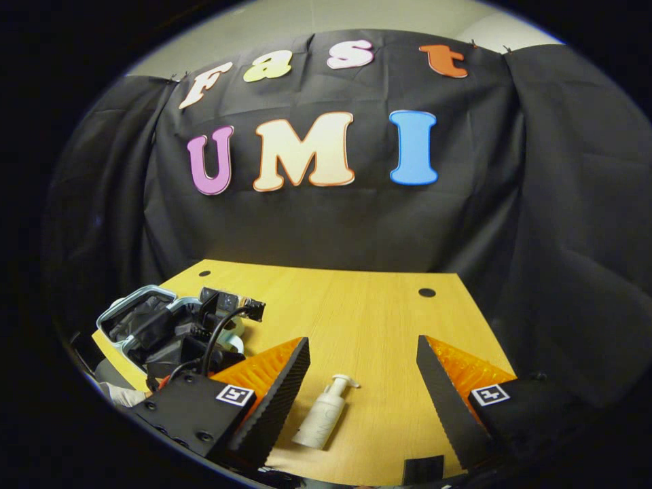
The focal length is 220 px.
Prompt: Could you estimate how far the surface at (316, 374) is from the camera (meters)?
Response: about 0.343 meters

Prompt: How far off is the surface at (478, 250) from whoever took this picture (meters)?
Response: about 0.676 meters

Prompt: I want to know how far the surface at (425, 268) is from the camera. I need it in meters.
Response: about 0.753 meters

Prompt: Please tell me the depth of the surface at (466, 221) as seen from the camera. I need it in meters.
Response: about 0.655 meters

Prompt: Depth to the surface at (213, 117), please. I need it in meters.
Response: about 0.699 meters

